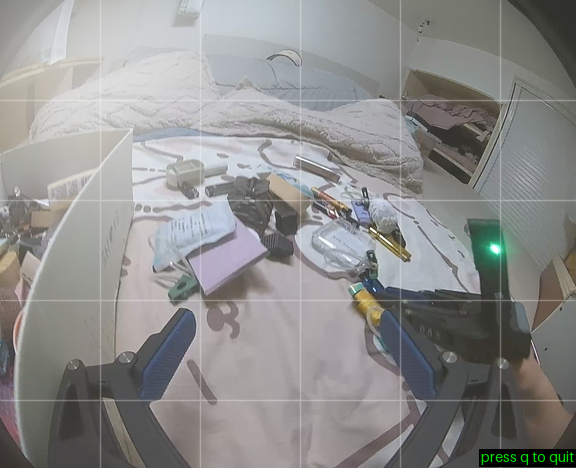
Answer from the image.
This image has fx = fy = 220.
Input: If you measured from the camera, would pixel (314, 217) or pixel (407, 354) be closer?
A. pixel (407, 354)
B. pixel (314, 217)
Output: A
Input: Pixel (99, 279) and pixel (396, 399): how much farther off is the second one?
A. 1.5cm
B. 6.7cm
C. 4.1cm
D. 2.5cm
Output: D
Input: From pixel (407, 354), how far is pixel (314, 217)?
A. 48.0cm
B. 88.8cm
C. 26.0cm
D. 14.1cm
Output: C
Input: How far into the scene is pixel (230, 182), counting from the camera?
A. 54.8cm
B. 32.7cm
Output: B
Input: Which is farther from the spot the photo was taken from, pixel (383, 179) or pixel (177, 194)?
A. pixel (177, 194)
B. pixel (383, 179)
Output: B
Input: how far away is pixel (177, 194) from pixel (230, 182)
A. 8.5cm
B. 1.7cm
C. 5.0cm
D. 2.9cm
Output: A
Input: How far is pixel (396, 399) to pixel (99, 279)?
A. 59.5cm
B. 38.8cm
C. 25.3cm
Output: C
